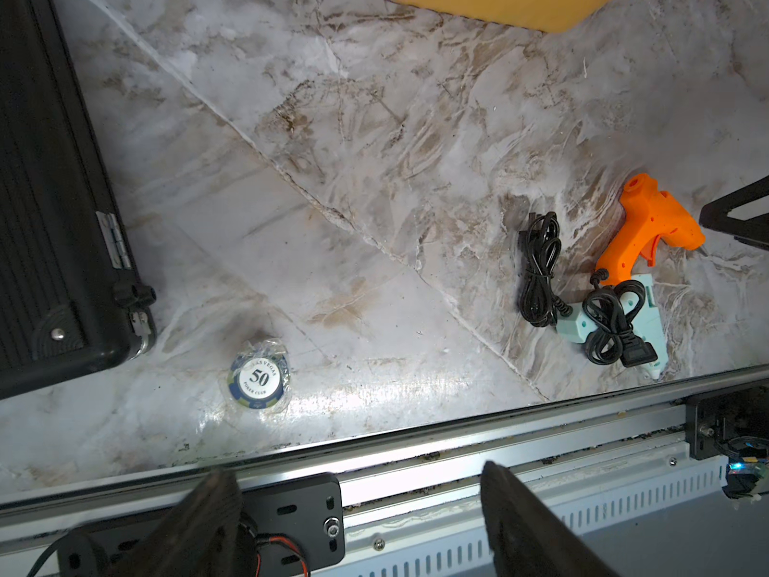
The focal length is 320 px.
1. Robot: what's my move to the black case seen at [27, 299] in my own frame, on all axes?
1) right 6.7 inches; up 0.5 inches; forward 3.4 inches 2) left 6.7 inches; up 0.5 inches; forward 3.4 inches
2)
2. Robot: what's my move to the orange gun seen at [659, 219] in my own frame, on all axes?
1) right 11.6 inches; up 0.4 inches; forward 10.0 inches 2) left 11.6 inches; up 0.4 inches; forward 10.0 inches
1)
